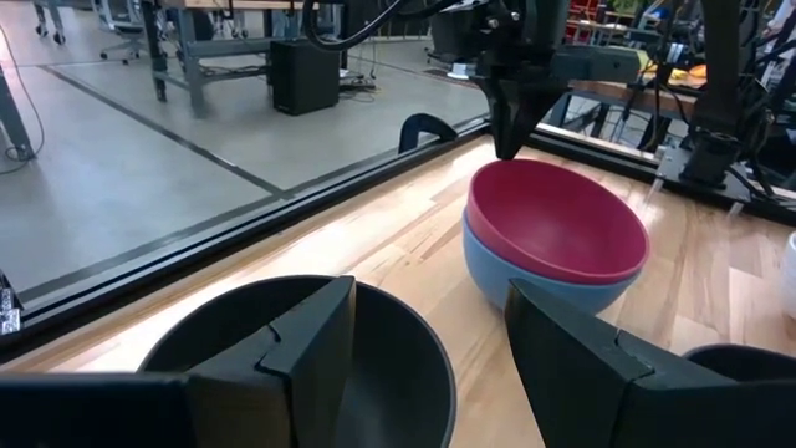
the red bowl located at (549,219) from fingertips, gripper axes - 13 cm right, 7 cm down, 26 cm forward
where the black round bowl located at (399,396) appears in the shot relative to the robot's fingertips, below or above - Below
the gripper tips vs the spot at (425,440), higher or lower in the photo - Higher
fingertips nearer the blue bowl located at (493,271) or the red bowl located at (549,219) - The blue bowl
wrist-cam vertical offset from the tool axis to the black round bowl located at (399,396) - 13 cm down
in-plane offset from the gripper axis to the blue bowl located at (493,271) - 6 cm right, 8 cm down
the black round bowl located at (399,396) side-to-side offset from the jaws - 1 cm left
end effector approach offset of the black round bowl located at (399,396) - 10 cm
